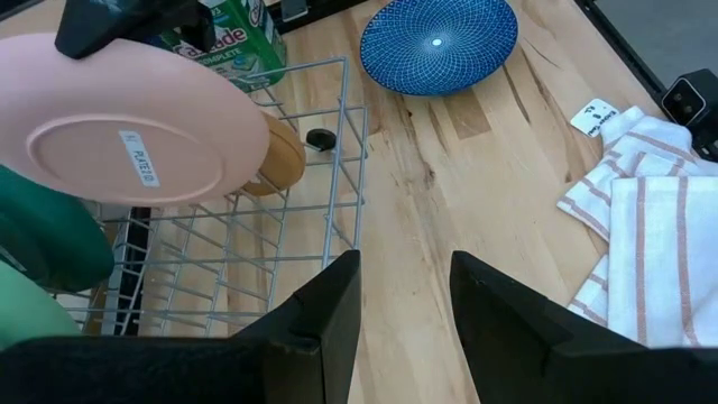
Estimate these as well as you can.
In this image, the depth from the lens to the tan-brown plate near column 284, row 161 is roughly 0.370 meters.
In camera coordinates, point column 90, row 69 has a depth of 0.200 meters.
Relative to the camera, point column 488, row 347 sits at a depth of 0.077 meters.
